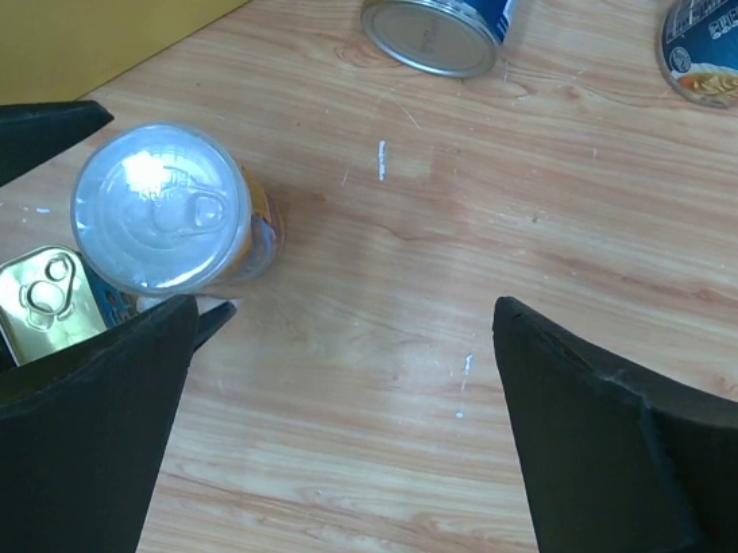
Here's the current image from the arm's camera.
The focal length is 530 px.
Query: If a printer prints this photo starting from its bottom edge, which of the slim can near (173, 219) or the blue-labelled can near (440, 6) gets printed first?
Result: The slim can.
Query: If the blue-labelled can near (440, 6) were shoved straight away from the slim can near (173, 219), which way would it slide in the camera's view, right or left?
Result: Right.
Query: If I tell the robot to shift its gripper rightward in the camera frame, will that help it reach the blue-labelled can near (440, 6)?
Result: Yes.
Query: To spot the slim can near (173, 219) near the beginning of an edge-to-edge sweep of the photo, should the sweep begin at the left or right edge?
Result: Left.
